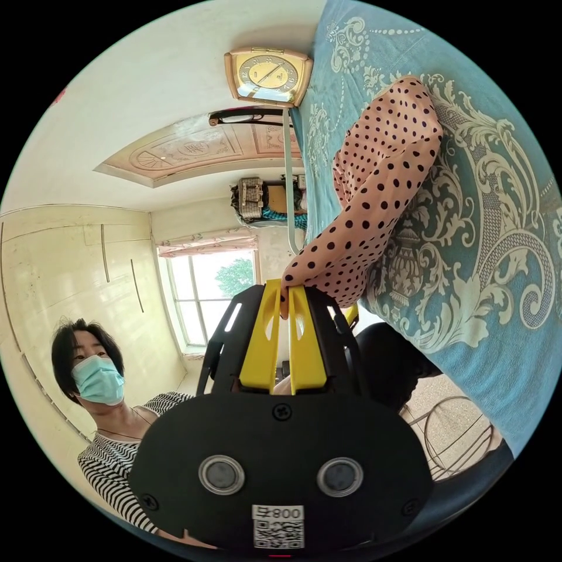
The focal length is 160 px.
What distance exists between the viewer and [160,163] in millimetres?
1092

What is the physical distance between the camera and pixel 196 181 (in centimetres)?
166.9

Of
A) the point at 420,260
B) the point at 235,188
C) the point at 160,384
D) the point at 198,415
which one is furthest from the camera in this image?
the point at 160,384

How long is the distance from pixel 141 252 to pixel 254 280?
7.497 feet

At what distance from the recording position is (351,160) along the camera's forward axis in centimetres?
21.6

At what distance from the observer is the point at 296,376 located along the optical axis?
0.06m

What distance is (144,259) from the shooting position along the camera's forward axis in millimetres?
2471

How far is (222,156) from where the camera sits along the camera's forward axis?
131.5 cm

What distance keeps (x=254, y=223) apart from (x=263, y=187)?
0.51 meters

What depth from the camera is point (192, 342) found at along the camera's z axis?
3.71 meters

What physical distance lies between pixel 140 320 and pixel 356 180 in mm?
3537

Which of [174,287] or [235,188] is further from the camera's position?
[174,287]

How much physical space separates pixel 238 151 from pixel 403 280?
5.914 feet

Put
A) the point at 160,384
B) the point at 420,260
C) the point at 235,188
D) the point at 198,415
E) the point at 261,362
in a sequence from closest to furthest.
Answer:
the point at 198,415 → the point at 261,362 → the point at 420,260 → the point at 235,188 → the point at 160,384

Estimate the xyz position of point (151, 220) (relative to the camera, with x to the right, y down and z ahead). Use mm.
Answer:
(-2618, -1291, 2493)

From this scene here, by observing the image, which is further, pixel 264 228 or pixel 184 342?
pixel 184 342

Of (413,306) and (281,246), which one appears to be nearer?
(413,306)

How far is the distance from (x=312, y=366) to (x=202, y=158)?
1976mm

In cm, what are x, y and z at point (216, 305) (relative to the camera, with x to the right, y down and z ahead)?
(-144.0, 43.3, 335.0)

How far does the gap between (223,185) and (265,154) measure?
876mm

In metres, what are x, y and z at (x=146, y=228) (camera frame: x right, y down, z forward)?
(-2.671, -1.103, 2.414)

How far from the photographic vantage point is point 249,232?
262.5 centimetres

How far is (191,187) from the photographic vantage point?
1.81m
